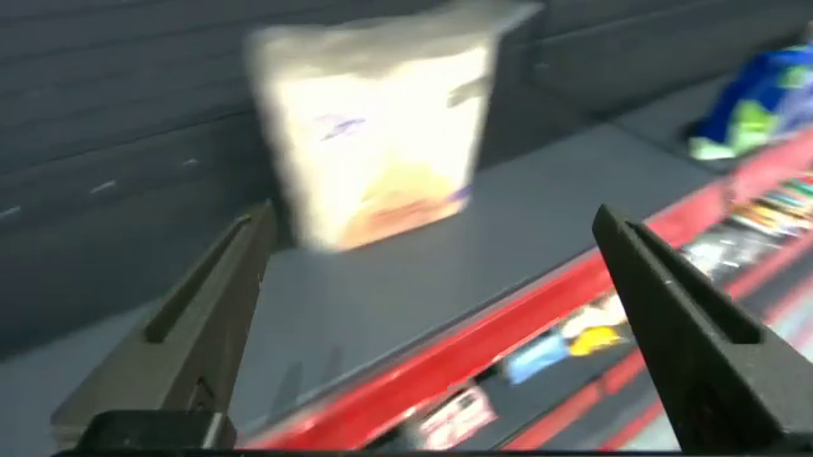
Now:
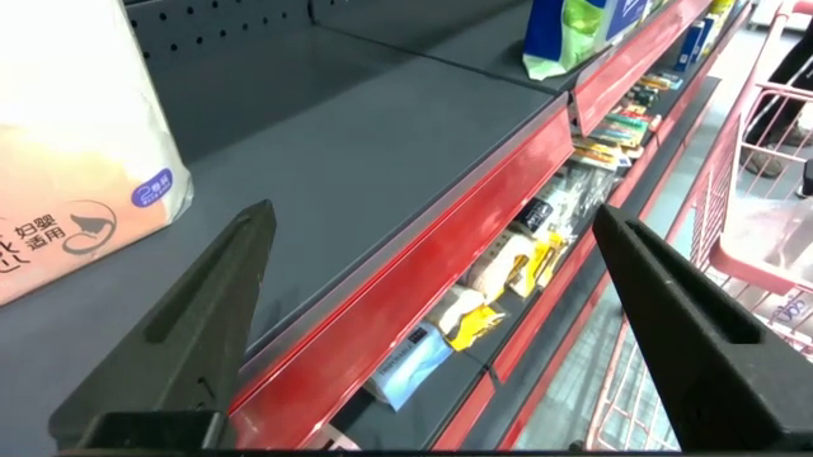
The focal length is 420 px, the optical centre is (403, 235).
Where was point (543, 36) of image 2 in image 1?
[714, 126]
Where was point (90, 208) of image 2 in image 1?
[429, 199]
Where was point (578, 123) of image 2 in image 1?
[732, 198]
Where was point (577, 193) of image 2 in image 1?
[721, 249]
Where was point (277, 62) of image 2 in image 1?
[503, 110]
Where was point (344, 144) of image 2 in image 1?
[554, 183]
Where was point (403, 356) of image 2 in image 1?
[532, 344]
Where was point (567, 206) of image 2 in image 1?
[709, 259]
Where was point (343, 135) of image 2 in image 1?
[553, 177]
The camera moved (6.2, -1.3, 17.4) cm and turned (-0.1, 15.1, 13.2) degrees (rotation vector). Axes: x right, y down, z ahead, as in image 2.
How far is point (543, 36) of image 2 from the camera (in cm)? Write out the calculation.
Match in image 1: (714, 126)
Lens distortion: small
Without the rotation = (714, 126) rotated by (0.1, -15.1, -13.2) degrees = (541, 92)
Shift in y = 92 - 36 = 56 px
Pixels from centre = 92 - 235 = -143 px
Depth = (focal length * move down - pixels from centre * move ahead) / shift = (420 * (-1.3) - (-143) * 17.4) / 56 = (-546 - (-2488.2)) / 56 = 1942.2 / 56 = 34.7 cm
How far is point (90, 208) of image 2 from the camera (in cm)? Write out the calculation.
Match in image 1: (429, 199)
Lens distortion: small
Without the rotation = (429, 199) rotated by (0.1, -15.1, -13.2) degrees = (309, 205)
Shift in x = 309 - 90 = 219 px
Pixels from centre = 309 - 403 = -94 px
Depth = (focal length * move right - pixels from centre * move ahead) / shift = (420 * 6.2 - (-94) * 17.4) / 219 = (2604 - (-1635.6)) / 219 = 4239.6 / 219 = 19.4 cm
